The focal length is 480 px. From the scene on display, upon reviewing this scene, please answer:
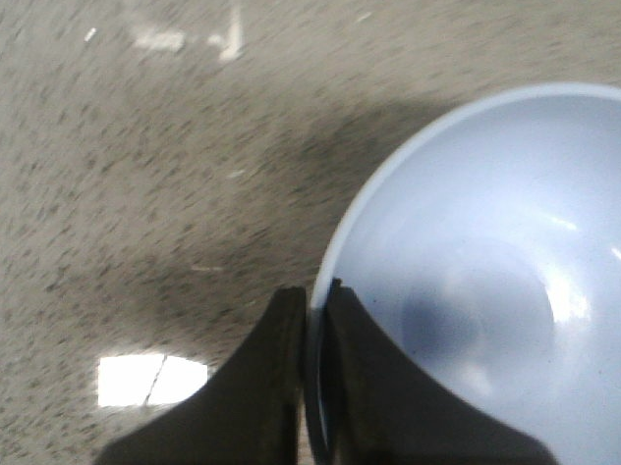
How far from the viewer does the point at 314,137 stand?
0.206m

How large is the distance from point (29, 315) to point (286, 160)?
0.116m

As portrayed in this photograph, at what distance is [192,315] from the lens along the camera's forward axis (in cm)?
19.6

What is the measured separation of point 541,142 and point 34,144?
184 mm

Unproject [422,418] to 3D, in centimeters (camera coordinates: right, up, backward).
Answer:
(1.5, -2.5, -6.8)

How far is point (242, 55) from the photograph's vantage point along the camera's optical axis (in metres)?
0.203

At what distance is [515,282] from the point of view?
0.167 m

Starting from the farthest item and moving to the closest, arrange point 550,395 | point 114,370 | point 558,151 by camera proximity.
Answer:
point 114,370 > point 550,395 > point 558,151

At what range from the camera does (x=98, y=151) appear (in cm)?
19.4

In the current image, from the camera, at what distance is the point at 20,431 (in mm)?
186

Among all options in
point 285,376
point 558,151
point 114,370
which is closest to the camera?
point 285,376

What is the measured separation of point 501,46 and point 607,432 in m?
0.162

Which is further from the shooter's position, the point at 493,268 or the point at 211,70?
the point at 211,70

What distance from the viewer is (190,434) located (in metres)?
0.063

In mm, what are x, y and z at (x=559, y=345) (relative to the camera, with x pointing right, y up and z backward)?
(84, -38, -166)

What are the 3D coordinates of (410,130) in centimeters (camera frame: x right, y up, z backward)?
(4.4, 4.5, -21.2)

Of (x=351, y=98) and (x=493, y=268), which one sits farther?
(x=351, y=98)

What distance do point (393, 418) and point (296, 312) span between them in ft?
0.134

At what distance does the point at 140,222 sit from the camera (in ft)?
0.639

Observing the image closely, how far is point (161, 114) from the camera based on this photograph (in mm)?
198

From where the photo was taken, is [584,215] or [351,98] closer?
[584,215]

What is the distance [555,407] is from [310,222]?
110mm

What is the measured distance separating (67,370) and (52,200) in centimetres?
6.6
